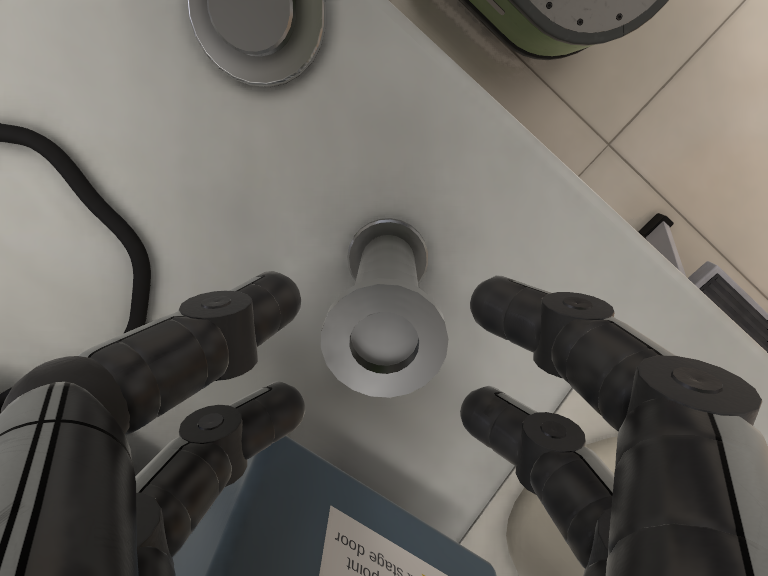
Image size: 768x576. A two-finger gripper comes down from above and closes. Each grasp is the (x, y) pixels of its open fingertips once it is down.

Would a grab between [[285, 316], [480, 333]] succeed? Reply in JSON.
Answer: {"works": true}

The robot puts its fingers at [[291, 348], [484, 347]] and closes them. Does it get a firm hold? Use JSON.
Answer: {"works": true}

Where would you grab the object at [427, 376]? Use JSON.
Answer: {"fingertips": [[302, 299], [467, 307]]}

